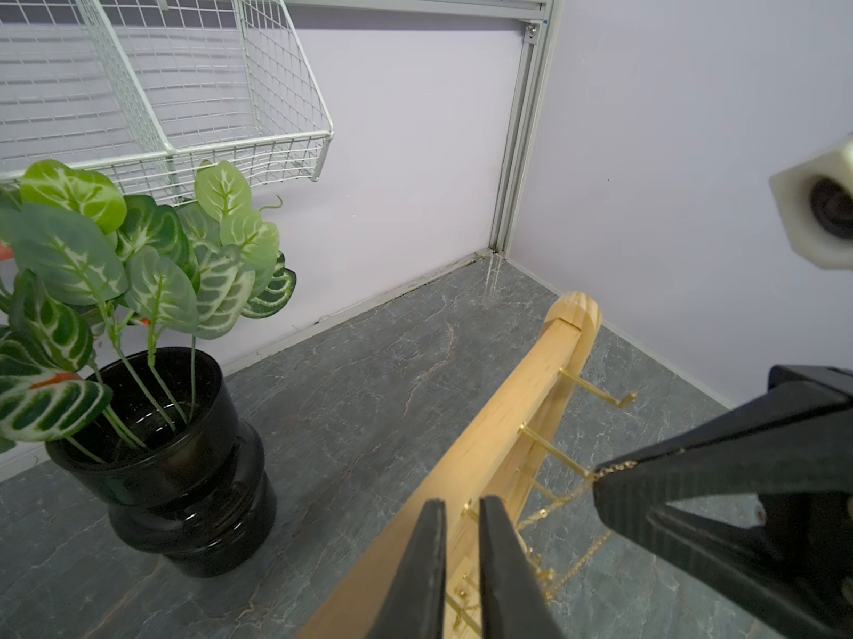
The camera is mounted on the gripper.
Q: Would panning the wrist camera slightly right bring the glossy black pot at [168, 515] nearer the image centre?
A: No.
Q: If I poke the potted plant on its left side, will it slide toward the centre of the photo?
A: Yes.
